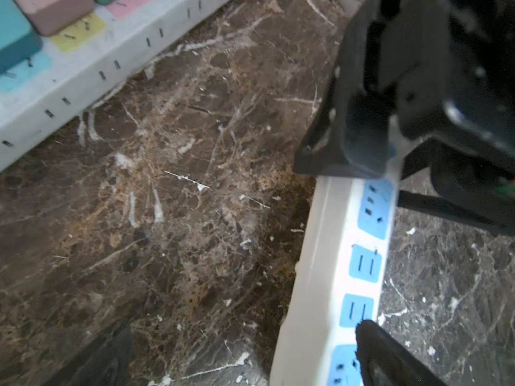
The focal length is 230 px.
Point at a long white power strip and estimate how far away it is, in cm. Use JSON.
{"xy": [316, 377], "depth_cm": 10.8}
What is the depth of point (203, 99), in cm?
18.6
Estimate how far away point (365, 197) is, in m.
0.119
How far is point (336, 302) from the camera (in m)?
0.110
